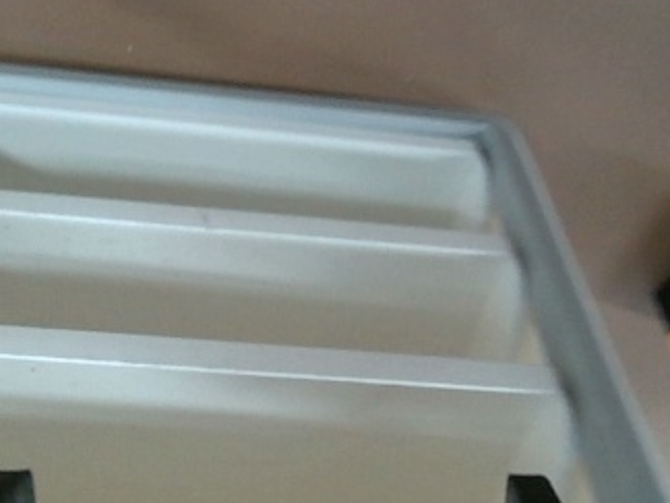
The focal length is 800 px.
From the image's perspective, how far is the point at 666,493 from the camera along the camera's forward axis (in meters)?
0.233

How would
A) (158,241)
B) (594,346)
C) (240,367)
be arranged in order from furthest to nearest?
1. (158,241)
2. (594,346)
3. (240,367)

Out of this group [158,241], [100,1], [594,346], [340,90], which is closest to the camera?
[594,346]

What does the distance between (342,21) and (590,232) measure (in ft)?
0.581

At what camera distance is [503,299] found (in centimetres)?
31.4

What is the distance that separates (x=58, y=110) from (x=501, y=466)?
22.7 centimetres

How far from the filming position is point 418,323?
32.7 cm

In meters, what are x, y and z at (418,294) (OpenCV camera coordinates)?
(0.033, 0.017, 0.319)

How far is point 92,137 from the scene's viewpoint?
344mm

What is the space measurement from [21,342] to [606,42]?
0.268 metres

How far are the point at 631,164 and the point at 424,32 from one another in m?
0.128

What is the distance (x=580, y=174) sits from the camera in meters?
0.396

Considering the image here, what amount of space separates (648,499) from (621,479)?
0.035ft

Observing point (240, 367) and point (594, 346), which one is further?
point (594, 346)

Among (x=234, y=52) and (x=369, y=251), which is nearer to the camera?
(x=369, y=251)

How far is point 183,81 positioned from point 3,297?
122 millimetres

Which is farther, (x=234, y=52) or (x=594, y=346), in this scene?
(x=234, y=52)

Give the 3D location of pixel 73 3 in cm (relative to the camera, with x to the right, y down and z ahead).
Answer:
(-11.1, -10.5, 33.2)

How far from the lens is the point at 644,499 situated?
0.235 metres

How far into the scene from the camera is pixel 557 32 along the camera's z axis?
0.346 metres

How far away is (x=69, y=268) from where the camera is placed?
11.89 inches

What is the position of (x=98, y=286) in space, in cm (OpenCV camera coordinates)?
(-9.1, 1.3, 30.8)

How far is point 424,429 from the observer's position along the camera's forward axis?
0.265 m
